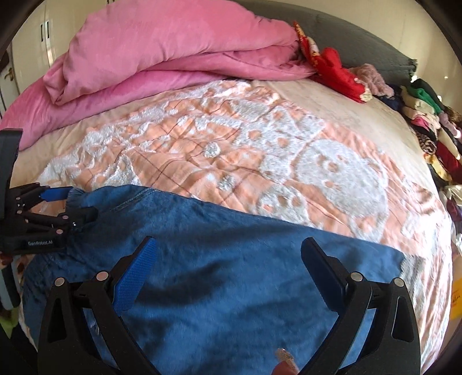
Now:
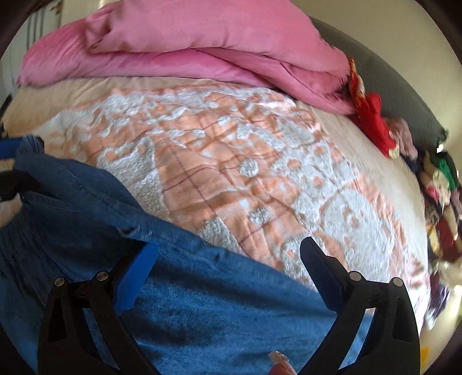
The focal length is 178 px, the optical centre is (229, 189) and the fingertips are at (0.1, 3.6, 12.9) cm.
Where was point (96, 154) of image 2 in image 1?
[89, 182]
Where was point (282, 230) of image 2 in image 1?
[252, 189]
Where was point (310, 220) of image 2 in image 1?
[278, 175]
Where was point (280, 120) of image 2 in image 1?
[234, 103]
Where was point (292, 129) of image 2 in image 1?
[246, 106]
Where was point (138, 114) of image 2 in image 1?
[113, 140]
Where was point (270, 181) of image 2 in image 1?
[233, 154]
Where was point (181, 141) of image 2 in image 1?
[151, 149]
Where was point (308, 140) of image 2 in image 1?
[264, 110]
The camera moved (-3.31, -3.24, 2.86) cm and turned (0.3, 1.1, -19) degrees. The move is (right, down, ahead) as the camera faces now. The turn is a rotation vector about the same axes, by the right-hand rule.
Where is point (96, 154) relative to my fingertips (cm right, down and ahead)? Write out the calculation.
In image 1: (89, 182)
Lens distortion: too large to triangulate
Estimated depth ≈ 16.0 cm
Right of the camera ≈ -15.4 cm
Down from the camera ≈ -4.1 cm
From the fingertips = (right, down, depth) - fingertips = (-15.4, -4.1, 16.0) - (0.1, 3.6, 12.9) = (-15.5, -7.7, 3.1) cm
Would the fingertips close on that exact spot? no
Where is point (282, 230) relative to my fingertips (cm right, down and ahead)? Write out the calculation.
In image 1: (252, 189)
Lens distortion: too large to triangulate
Estimated depth ≈ 17.2 cm
Right of the camera ≈ 5.5 cm
Down from the camera ≈ 4.2 cm
From the fingertips = (right, down, depth) - fingertips = (5.5, 4.2, 17.2) - (0.1, 3.6, 12.9) = (5.4, 0.6, 4.3) cm
Would the fingertips close on that exact spot? no
